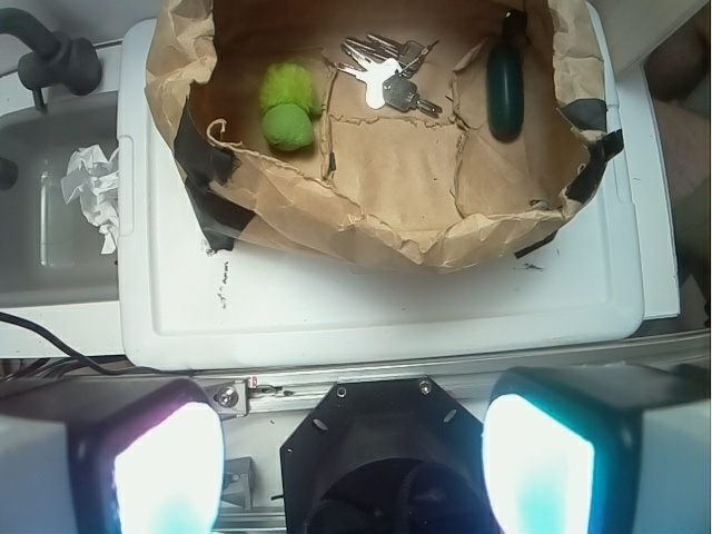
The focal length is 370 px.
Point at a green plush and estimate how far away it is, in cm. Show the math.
Location: (287, 94)
Edges: (286, 64), (294, 149)
Size in the image = √((294 - 286)² + (149 - 64)²) = 85 px
Physical size ≈ 6.1 cm
Depth = focal length · physical size / size in the image = 370 · 6.1 / 85 = 26.6 cm
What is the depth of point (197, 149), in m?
0.176
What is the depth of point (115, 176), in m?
0.298
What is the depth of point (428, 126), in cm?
29.2
